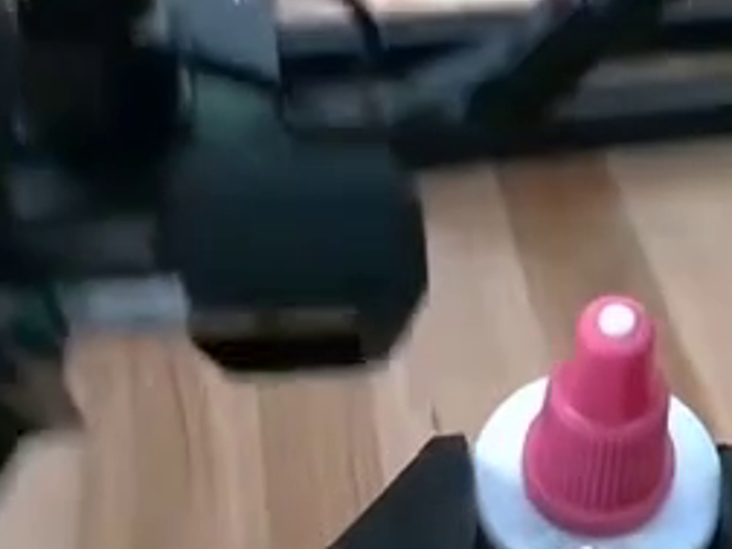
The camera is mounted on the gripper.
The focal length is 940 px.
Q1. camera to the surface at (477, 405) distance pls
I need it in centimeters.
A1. about 28.0cm

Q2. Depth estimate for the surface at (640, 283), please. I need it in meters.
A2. about 0.307m

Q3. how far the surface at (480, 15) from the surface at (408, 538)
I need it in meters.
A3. about 0.328m

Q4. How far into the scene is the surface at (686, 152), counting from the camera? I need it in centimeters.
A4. about 34.9cm

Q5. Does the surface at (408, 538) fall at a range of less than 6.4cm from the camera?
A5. no

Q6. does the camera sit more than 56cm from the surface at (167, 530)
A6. no

